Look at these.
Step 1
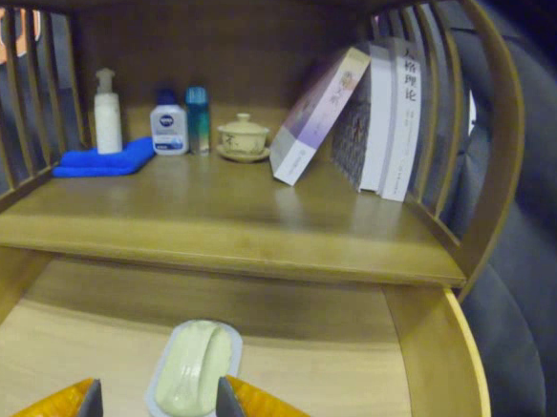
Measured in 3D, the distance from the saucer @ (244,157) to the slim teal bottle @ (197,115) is 11.7 cm.
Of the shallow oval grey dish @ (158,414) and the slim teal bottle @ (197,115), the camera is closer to the shallow oval grey dish.
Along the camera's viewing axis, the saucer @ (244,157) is 48.4 cm out.
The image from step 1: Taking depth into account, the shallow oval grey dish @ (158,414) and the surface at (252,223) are 22.6 cm apart.
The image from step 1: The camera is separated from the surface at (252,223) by 30.7 cm.
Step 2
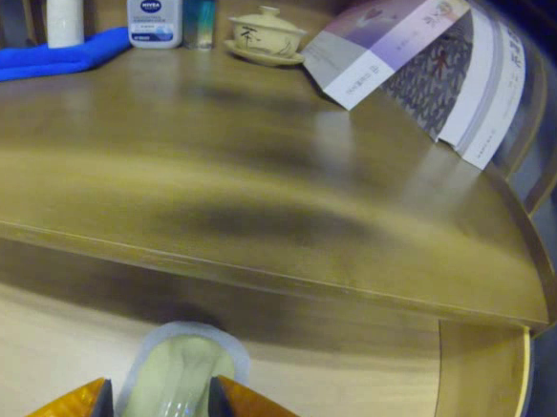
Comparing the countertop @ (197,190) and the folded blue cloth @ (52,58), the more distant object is the folded blue cloth.
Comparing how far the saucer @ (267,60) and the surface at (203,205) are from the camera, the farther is the saucer @ (267,60).
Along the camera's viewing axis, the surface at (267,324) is 20.2 cm out.
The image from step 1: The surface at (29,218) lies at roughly 26.5 cm from the camera.
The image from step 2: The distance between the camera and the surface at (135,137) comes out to 13.9 cm.
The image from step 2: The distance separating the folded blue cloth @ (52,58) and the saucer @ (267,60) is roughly 21.2 cm.
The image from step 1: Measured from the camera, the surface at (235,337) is 28.2 cm away.
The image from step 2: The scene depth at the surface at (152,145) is 13.7 cm.
